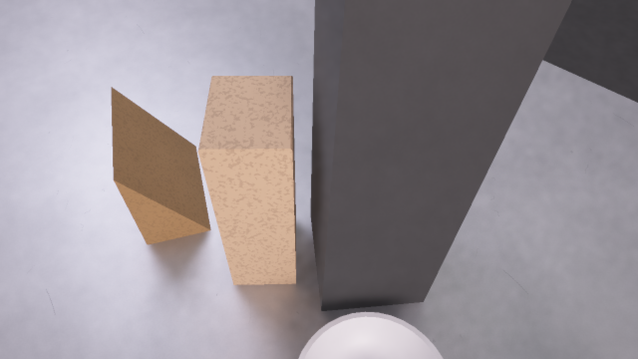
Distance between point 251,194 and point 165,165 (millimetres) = 123 mm
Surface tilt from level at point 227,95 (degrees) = 0°
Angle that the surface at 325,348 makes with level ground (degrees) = 52°
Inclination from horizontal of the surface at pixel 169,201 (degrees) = 58°
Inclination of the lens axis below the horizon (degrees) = 51°
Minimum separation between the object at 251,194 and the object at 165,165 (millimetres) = 20 mm
